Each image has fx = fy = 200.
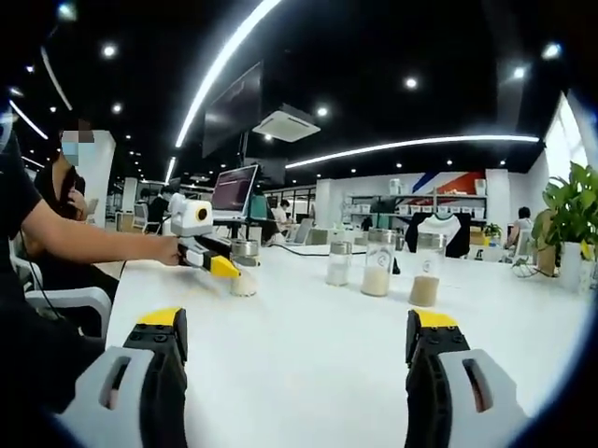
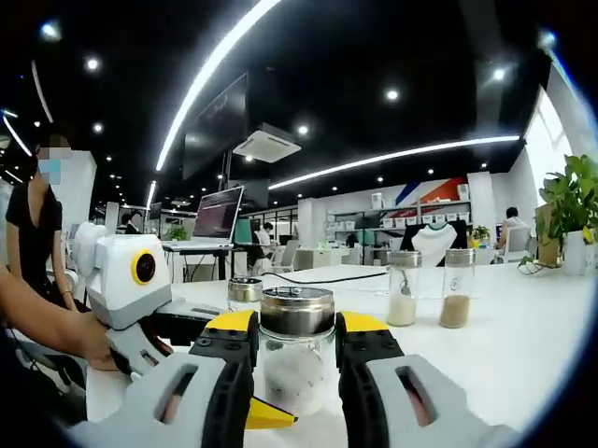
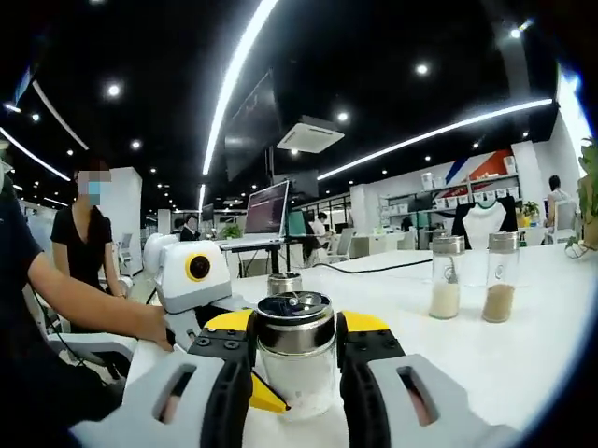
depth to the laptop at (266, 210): 2.9 ft
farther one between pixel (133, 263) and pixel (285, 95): Pixel (133, 263)
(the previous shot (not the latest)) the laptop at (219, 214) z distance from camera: 2.6 ft
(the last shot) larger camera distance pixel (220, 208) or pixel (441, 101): Pixel (220, 208)
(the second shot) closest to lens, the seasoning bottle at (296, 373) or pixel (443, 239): The seasoning bottle at (296, 373)
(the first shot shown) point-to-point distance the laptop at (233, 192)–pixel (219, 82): 8.4 ft
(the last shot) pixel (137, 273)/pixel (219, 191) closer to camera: Pixel (137, 273)
